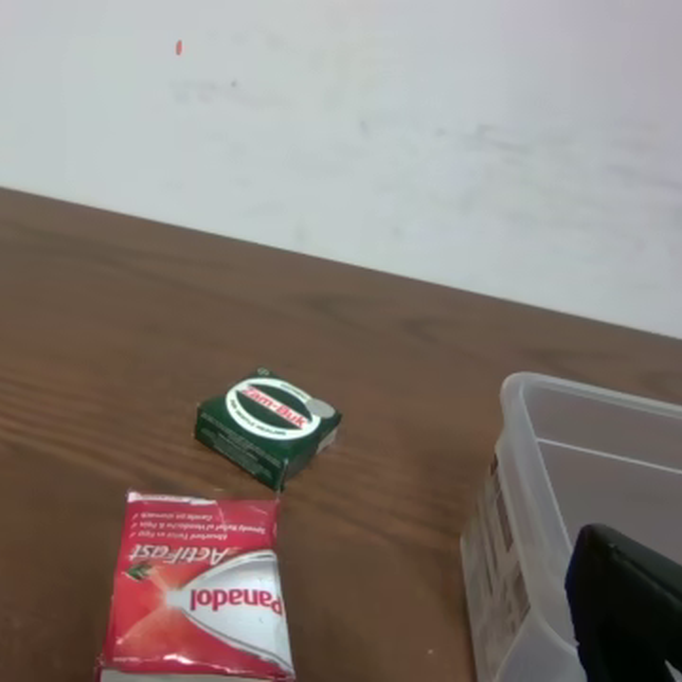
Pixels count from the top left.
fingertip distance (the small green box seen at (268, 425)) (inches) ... 9.8
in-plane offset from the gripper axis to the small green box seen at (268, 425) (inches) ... right by 0.1 / down by 4.7
